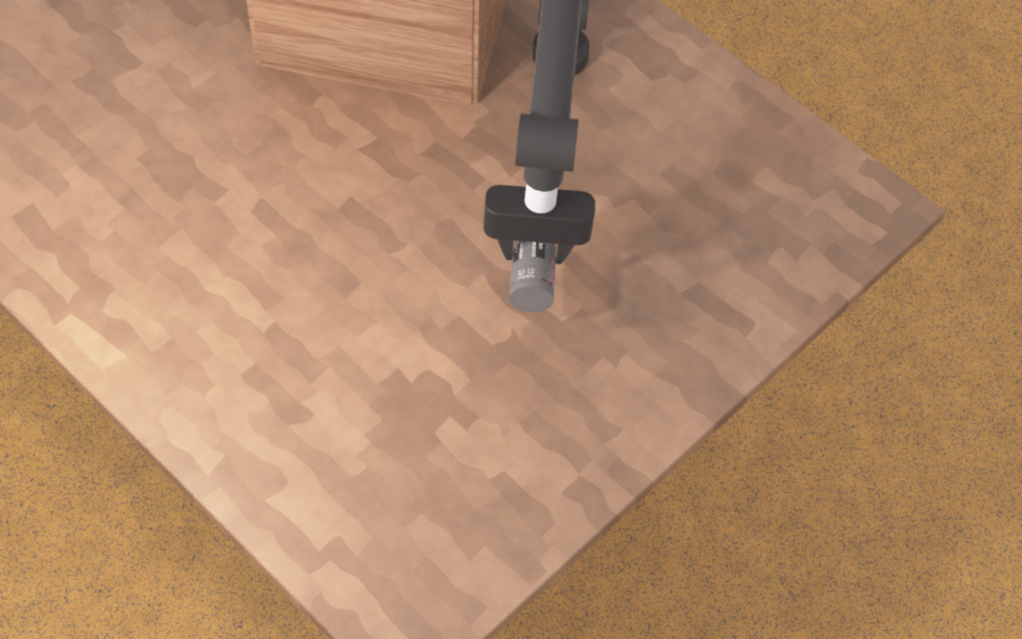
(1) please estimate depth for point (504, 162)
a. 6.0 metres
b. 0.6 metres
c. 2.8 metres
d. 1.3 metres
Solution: c
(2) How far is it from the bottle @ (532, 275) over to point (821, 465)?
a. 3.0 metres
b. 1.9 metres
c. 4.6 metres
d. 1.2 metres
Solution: d
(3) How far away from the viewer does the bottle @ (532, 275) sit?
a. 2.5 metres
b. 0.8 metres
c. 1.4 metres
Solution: a
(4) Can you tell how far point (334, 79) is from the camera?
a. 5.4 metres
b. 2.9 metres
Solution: b
